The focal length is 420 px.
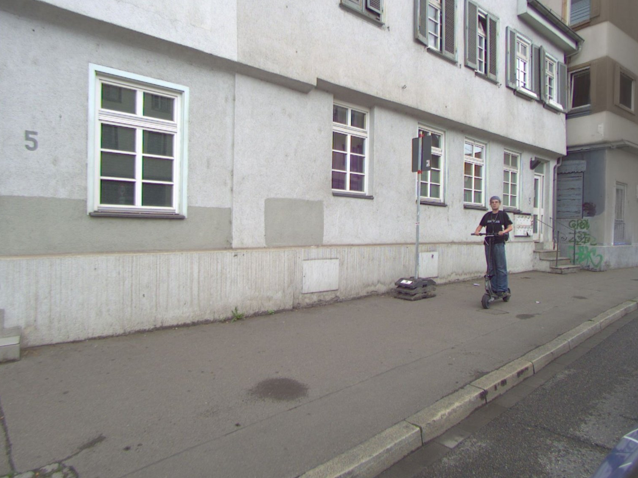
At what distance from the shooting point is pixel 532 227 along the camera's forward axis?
12.7 m

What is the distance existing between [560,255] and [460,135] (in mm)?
5891

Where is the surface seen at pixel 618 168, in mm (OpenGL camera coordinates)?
(9477, 2156, -13808)

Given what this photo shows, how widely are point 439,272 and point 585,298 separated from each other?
2681 mm

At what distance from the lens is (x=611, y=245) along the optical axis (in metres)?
13.7

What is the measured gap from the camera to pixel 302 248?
22.0 ft

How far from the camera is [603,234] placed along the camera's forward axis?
13.7 metres

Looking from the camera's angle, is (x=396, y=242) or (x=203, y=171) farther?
(x=396, y=242)

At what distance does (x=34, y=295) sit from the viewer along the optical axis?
426 centimetres

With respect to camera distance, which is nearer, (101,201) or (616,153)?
(101,201)

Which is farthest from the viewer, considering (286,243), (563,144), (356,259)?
(563,144)

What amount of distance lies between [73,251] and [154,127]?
178 centimetres

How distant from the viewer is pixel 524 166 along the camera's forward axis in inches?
495

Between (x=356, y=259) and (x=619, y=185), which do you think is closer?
(x=356, y=259)

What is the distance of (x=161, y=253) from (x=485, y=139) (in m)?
8.84

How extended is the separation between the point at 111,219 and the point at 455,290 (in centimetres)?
660

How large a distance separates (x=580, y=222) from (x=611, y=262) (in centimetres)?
149

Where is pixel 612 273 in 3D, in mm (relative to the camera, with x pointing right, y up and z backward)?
(8333, -946, -12460)

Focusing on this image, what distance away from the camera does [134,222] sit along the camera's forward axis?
16.7ft

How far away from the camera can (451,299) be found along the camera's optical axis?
7.76m

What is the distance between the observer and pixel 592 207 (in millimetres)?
13981

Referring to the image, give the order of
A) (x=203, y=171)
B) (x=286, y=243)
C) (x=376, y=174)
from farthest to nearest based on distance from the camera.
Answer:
1. (x=376, y=174)
2. (x=286, y=243)
3. (x=203, y=171)

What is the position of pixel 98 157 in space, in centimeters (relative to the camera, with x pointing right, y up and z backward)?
(-263, 94, -486)
